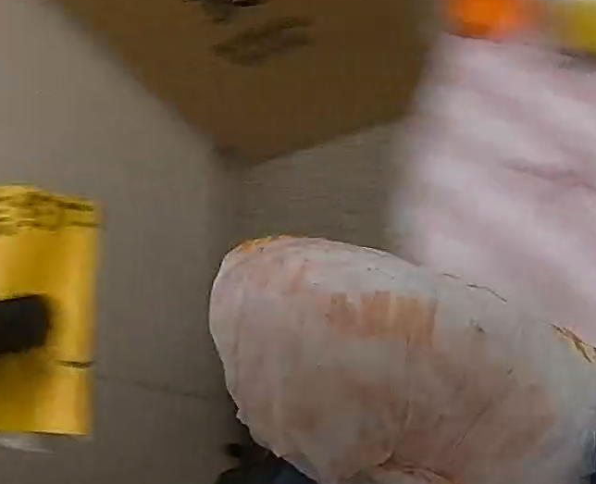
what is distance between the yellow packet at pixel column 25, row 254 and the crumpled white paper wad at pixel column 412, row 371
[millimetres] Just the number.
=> 156
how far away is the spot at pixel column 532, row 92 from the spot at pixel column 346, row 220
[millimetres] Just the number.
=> 846
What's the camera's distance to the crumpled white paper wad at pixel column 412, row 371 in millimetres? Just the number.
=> 91
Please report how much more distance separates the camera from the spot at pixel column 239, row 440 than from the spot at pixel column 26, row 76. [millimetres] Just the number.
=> 269
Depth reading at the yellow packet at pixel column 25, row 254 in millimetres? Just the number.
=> 191
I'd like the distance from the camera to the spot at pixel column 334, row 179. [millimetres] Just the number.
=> 1093
